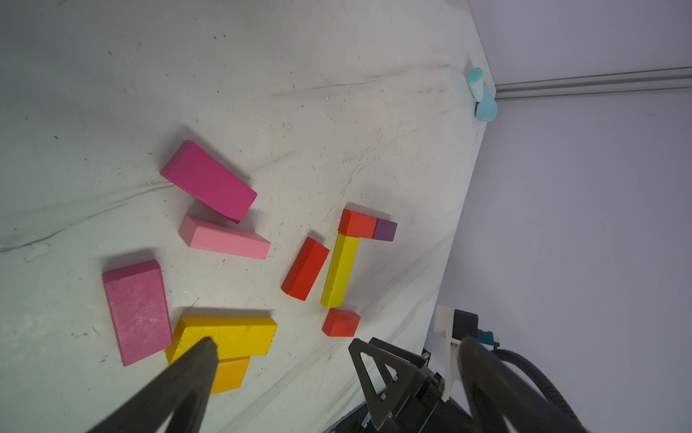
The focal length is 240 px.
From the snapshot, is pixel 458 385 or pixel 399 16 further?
pixel 458 385

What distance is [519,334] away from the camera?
0.579m

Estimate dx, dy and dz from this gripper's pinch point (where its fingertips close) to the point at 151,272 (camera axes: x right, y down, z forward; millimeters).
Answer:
(-125, -14, 65)

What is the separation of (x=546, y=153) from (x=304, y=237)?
660mm

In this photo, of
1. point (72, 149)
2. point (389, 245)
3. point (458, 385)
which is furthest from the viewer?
point (458, 385)

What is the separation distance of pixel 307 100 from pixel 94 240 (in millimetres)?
188

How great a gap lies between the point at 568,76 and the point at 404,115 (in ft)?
1.670

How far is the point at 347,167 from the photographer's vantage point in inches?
11.62

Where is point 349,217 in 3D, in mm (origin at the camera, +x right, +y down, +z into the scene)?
(11, 4, 300)

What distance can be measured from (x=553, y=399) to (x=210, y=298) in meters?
0.278

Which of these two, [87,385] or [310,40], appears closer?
[87,385]

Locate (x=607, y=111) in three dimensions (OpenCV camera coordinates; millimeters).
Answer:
(598, -214, 541)

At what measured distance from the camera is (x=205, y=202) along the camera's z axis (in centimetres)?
17.5

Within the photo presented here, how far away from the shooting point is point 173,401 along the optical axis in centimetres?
7.1

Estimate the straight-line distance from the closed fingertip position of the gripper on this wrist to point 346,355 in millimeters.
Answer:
338

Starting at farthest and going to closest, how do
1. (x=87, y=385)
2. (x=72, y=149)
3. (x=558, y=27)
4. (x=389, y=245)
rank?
(x=558, y=27) → (x=389, y=245) → (x=87, y=385) → (x=72, y=149)

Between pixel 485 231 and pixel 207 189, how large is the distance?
0.685m

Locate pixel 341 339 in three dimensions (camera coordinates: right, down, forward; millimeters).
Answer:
(2, 179, 369)

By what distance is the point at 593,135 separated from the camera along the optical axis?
54.9 centimetres

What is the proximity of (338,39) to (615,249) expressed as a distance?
67.4 centimetres

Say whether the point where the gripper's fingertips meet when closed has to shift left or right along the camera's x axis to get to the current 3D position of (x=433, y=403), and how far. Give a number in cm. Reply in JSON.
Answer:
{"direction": "right", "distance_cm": 9.2}

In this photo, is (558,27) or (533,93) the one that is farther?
(533,93)

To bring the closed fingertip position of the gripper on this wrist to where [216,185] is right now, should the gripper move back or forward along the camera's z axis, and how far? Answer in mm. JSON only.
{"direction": "forward", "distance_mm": 82}

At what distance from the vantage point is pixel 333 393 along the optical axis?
0.386 meters

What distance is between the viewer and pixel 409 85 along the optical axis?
35.1 cm

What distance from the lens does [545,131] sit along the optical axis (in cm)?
60.5

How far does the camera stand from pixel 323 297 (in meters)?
0.312
